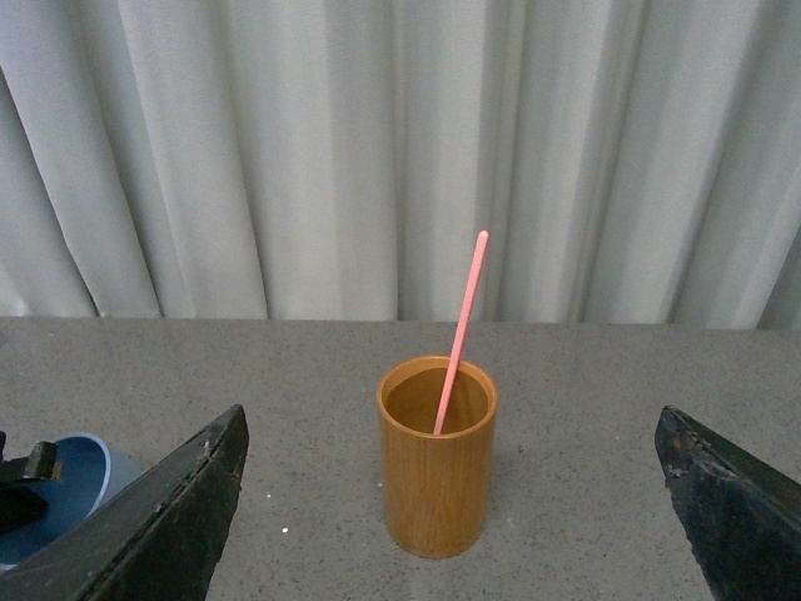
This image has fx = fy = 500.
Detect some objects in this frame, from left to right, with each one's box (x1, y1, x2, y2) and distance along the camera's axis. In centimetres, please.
white curtain: [0, 0, 801, 328]; 60.0 cm
brown cup: [378, 356, 498, 558]; 32.8 cm
pink straw: [433, 230, 489, 436]; 34.3 cm

